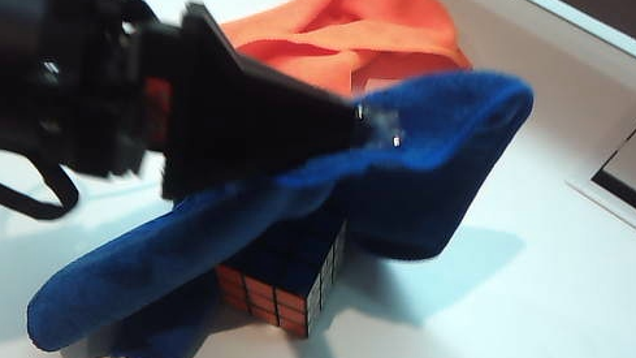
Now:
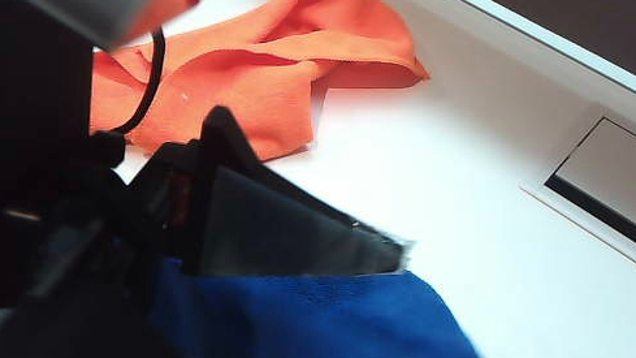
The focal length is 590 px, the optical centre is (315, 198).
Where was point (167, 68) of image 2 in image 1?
hidden
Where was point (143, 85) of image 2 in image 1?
hidden
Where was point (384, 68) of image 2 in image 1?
[426, 58]
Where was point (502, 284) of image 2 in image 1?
[545, 281]
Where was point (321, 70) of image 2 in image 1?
[362, 61]
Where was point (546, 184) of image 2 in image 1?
[593, 179]
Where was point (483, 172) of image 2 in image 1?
[526, 166]
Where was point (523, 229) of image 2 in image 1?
[568, 225]
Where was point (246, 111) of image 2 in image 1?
hidden
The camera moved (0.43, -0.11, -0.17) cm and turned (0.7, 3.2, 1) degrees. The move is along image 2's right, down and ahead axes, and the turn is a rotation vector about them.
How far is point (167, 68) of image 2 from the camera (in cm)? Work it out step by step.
Match in image 1: hidden, so can't triangulate
Estimated depth ≈ 45.3 cm
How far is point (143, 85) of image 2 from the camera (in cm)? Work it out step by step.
Match in image 1: hidden, so can't triangulate
Estimated depth ≈ 45.8 cm
